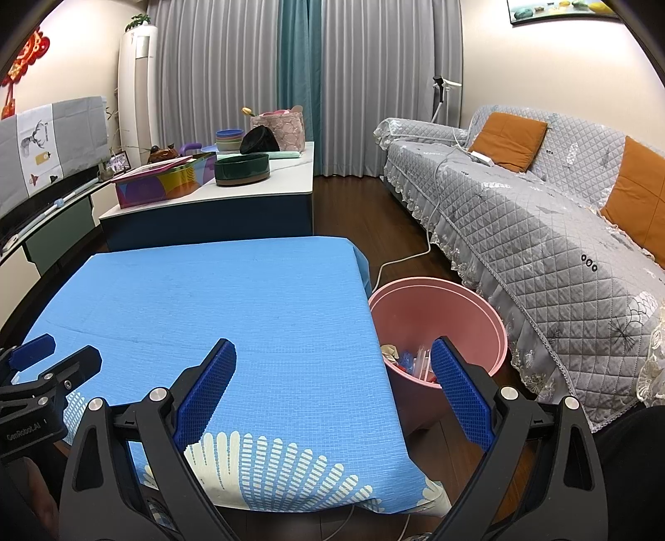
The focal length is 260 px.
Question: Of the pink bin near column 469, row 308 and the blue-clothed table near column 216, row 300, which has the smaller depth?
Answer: The blue-clothed table

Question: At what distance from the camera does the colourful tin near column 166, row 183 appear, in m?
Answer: 0.472m

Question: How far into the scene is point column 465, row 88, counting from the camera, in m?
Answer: 1.675m

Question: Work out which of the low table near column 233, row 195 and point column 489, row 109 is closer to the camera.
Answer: The low table near column 233, row 195

